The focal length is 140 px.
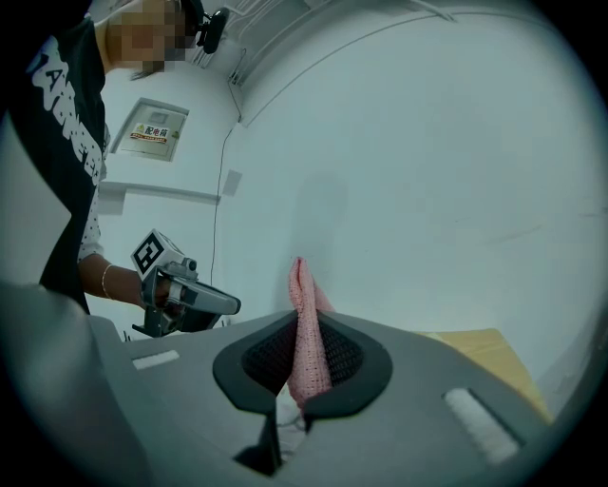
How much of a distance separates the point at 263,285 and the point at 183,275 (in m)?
0.591

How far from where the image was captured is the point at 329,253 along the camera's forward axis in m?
0.510

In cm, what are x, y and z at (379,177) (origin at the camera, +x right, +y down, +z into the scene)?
(22.9, -19.9, 39.9)

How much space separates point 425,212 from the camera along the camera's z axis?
1.046ft

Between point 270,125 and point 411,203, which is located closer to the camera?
point 411,203

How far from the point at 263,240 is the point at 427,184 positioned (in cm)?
73.2

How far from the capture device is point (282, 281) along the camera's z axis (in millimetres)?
656

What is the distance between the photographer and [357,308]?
0.432 meters

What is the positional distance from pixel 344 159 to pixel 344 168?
40 mm

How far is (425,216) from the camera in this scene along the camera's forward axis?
31.9 cm

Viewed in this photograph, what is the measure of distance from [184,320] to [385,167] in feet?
2.014

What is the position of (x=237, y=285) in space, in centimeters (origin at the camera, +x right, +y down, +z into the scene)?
(-48.5, 31.9, 93.9)

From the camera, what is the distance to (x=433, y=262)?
0.302 metres

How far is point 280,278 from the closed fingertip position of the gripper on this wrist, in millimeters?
582

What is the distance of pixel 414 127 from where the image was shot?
314mm

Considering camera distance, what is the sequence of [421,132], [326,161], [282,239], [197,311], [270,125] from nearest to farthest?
[197,311]
[421,132]
[326,161]
[282,239]
[270,125]

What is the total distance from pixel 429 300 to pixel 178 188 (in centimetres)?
137.9

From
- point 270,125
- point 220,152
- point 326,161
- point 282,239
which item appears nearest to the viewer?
point 326,161

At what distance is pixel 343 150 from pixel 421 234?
1.290 ft

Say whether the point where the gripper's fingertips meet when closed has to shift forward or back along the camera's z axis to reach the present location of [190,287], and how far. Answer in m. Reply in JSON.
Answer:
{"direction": "forward", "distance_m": 0.058}

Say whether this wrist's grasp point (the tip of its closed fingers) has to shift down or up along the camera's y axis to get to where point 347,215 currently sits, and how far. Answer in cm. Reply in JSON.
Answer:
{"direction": "up", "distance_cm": 13.9}

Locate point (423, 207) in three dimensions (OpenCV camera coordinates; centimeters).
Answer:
(31.8, -9.0, 32.2)

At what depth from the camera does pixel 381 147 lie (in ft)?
1.280

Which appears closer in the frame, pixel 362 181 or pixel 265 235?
pixel 362 181

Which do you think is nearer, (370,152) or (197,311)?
(197,311)

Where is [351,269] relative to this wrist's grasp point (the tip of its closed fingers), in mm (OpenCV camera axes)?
(157, 41, 346)

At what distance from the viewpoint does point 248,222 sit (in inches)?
33.58
